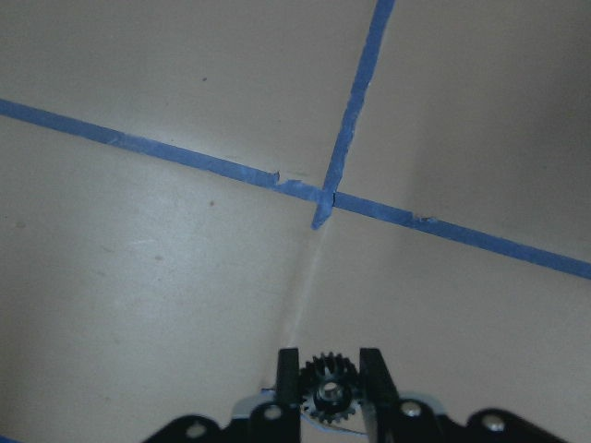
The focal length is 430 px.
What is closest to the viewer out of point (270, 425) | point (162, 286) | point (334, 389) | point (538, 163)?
point (270, 425)

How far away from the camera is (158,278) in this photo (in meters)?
0.287

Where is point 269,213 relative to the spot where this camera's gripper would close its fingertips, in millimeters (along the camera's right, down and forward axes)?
(-30, -63, 116)

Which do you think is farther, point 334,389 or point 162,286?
point 162,286

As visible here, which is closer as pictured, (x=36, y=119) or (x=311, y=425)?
(x=36, y=119)

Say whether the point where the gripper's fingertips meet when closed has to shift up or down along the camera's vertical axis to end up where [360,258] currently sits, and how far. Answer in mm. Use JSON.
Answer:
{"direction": "up", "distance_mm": 33}

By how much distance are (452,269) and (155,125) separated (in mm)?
210

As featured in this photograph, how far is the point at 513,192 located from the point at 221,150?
0.185m

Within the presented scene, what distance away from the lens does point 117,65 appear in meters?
0.264

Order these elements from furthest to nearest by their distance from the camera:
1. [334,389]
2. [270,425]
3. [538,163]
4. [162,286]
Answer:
[162,286], [538,163], [334,389], [270,425]

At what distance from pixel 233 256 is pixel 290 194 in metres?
0.056

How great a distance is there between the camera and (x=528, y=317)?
0.281 meters

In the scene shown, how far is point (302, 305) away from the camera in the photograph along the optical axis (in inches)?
11.26

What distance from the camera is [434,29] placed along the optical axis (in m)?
0.253

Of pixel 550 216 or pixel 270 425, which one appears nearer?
pixel 270 425

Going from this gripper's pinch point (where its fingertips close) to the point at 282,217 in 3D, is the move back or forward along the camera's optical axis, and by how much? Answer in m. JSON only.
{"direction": "forward", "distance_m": 0.116}

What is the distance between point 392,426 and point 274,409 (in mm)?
30

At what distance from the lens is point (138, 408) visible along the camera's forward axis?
305mm

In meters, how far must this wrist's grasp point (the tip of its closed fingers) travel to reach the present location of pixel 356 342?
0.134

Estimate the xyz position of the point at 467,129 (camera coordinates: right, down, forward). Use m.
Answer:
(0.104, -0.056, 0.262)

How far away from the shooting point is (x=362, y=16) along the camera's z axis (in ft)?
0.830

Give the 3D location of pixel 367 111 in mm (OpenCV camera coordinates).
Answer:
(43, -67, 262)

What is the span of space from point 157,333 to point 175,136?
0.440ft

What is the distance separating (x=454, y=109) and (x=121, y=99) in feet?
0.674

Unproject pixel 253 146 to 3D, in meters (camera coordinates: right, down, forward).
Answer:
(-0.028, -0.047, 0.269)

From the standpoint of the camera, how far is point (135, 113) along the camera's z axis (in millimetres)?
269

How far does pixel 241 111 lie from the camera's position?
0.872ft
